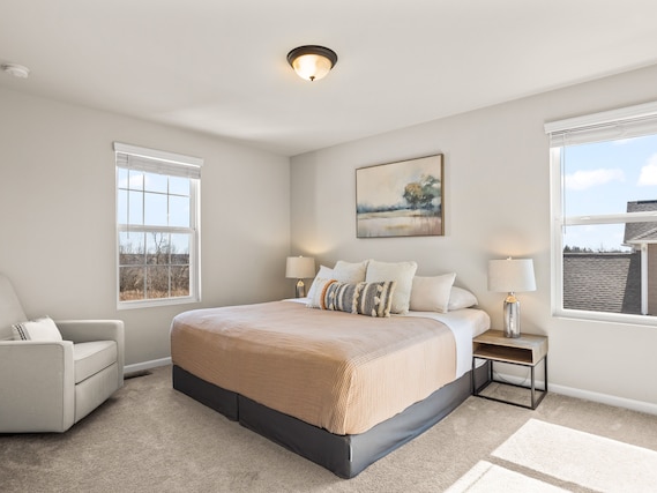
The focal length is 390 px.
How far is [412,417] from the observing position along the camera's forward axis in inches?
96.2

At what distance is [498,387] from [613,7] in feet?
9.28

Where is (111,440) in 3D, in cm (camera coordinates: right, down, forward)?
(-136, 121, 244)

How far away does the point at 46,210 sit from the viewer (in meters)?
3.32

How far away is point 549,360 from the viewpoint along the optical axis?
3.31 meters

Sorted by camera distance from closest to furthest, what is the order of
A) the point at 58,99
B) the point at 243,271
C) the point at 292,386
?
the point at 292,386 < the point at 58,99 < the point at 243,271

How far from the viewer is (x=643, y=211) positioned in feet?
9.92

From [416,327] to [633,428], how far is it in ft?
5.00

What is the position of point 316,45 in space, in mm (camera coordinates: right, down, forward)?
(-75, -1291, 2530)

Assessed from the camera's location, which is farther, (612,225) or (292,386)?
(612,225)

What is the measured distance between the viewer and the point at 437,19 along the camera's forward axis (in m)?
2.27

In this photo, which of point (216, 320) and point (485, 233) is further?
point (485, 233)

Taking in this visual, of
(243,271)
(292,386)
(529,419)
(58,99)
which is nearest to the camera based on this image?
(292,386)

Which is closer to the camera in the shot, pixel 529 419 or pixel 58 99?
pixel 529 419

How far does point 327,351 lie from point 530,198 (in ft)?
7.80

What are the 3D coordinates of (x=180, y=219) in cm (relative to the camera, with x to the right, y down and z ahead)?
(-162, -29, 428)

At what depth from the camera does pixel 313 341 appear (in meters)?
2.34

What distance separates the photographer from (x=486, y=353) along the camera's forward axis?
319 centimetres

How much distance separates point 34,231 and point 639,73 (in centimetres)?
491

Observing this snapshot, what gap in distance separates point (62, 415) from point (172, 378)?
1.04m

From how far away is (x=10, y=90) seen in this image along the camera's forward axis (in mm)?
3152

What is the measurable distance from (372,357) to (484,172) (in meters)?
2.35

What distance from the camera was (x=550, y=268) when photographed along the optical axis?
10.9 feet
